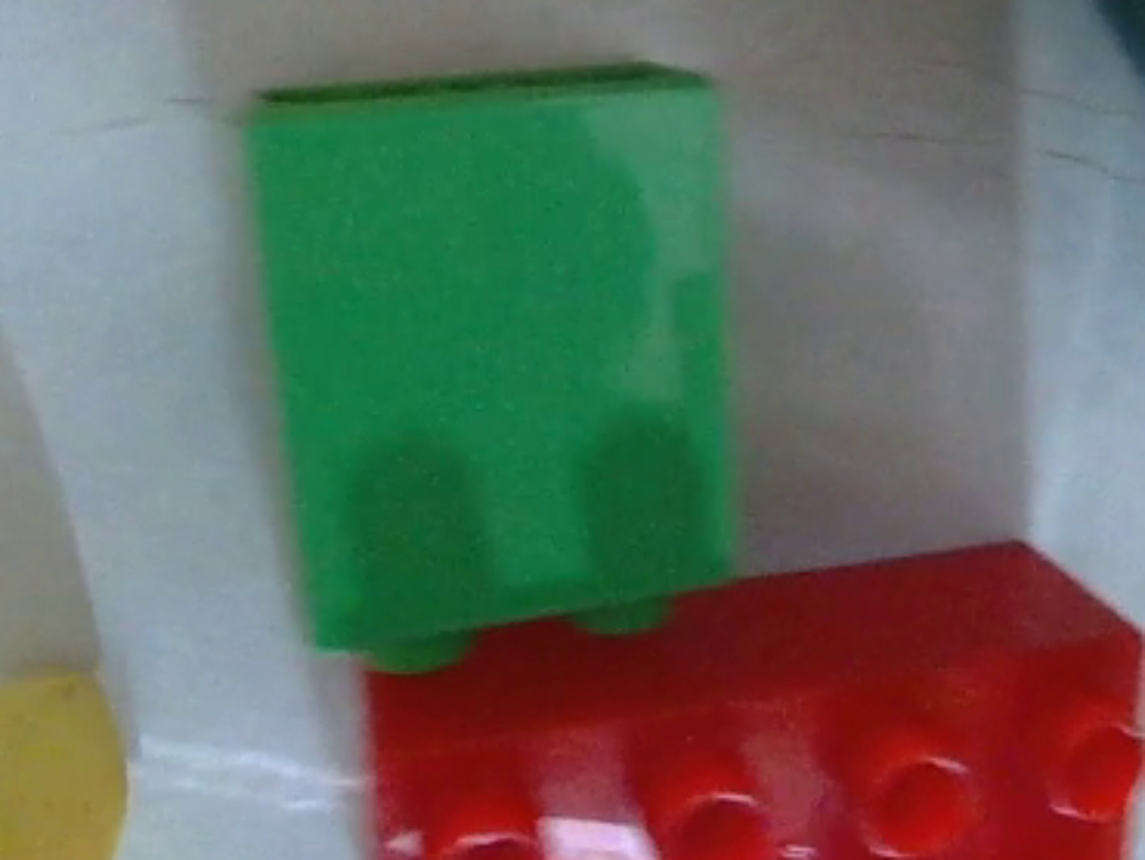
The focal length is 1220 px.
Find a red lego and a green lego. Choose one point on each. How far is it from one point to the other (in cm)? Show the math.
Red lego: pixel (833, 793), depth ≈ 9.2 cm
Green lego: pixel (490, 245), depth ≈ 8.1 cm
Offset in the image plane ≈ 4.8 cm
Depth offset = 9.2 - 8.1 = 1.1 cm
Distance = √(offset in the image plane² + depth offset²) = √(4.8² + 1.1²) = 4.9 cm
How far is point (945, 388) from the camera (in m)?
0.11
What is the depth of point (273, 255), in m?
0.08
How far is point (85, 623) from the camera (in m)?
0.09
